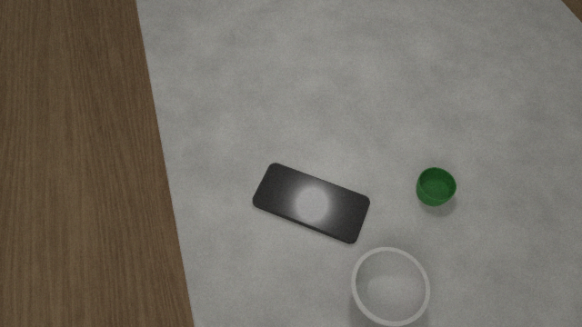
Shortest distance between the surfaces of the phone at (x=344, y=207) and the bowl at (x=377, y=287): 32 millimetres
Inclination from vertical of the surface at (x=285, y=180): 90°
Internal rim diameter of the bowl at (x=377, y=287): 77 millimetres
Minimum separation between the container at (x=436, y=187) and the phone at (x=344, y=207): 64 millimetres
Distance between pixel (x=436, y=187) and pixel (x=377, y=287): 161 millimetres
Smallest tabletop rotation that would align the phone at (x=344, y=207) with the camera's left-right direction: 23°
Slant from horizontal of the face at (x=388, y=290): 0°
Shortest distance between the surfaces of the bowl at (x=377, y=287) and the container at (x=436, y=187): 87 millimetres
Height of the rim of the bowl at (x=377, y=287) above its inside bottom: 33 millimetres
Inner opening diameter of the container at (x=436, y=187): 46 millimetres
